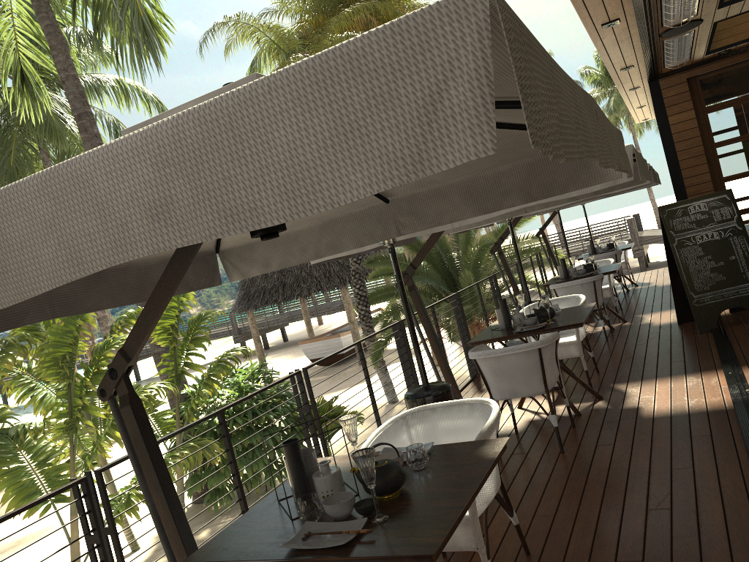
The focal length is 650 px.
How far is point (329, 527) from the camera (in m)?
2.050
